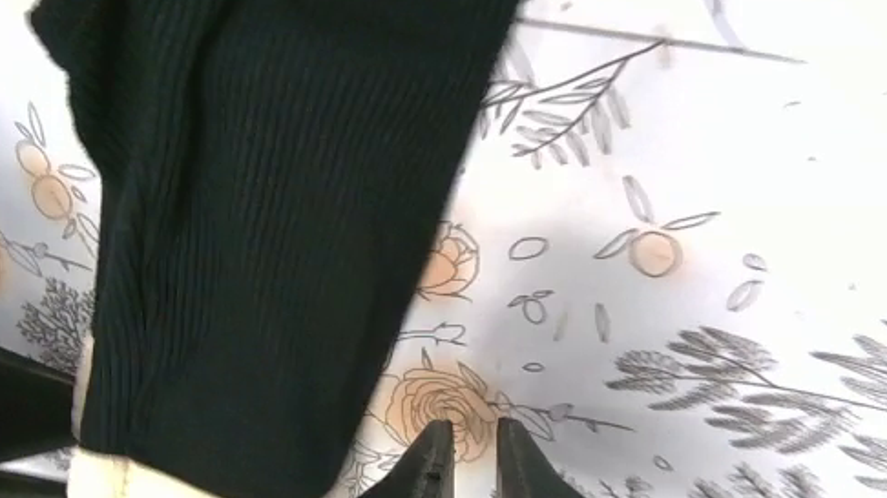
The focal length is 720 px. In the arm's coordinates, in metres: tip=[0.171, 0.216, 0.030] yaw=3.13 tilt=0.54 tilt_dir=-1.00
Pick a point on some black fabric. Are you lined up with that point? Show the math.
Black fabric: at (280, 62)
Going straight down, the gripper lands at: (501, 396)
Offset right in the picture: about -0.039 m
Offset up in the picture: about 0.073 m
Picture right, in the arm's axes = (cos(yaw), sin(yaw)) = (cos(3.13), sin(3.13)) = (-1.000, 0.012)
Picture up, in the arm's axes = (-sin(yaw), cos(yaw)) = (-0.012, -1.000)
Move = offset right * picture right + offset up * picture up = -0.039 * (-1.000, 0.012) + 0.073 * (-0.012, -1.000) = (0.038, -0.073) m
New position = tip + move = (0.171, 0.216) + (0.038, -0.073) = (0.209, 0.143) m
Distance to move = sqrt(0.038^2 + (-0.073)^2) = 0.082 m
Lined up (within 0.02 m)? 0.082 >= 0.02, so no
